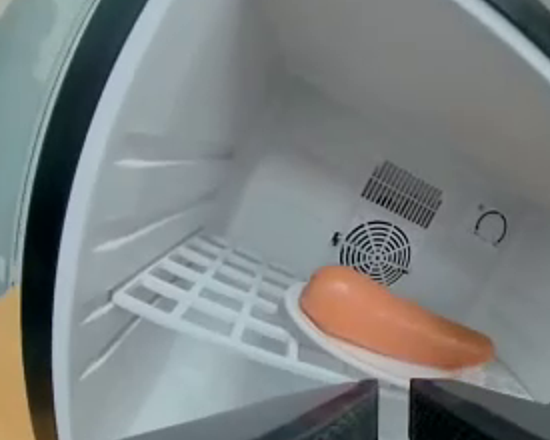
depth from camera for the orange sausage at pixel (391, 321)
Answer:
19 cm.
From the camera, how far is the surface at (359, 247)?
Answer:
32 cm.
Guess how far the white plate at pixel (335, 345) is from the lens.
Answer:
18 cm.
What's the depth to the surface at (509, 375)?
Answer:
23 cm.
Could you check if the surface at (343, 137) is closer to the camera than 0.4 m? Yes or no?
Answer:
Yes.
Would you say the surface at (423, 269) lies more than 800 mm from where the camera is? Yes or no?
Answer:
No.
